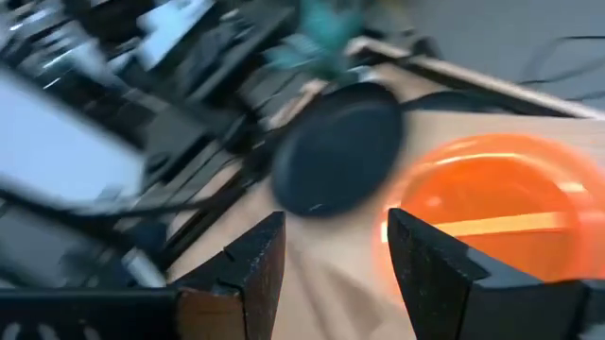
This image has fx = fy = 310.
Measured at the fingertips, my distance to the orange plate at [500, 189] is 19 cm.
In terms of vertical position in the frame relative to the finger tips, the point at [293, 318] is further down.
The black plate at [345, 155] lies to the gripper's right.
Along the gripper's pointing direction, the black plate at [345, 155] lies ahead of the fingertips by 24 cm.
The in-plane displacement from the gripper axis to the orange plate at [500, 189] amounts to 14 cm to the right and 4 cm down.
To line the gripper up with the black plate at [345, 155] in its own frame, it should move 3 cm to the right and 5 cm down.
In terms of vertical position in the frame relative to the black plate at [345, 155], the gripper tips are further down.
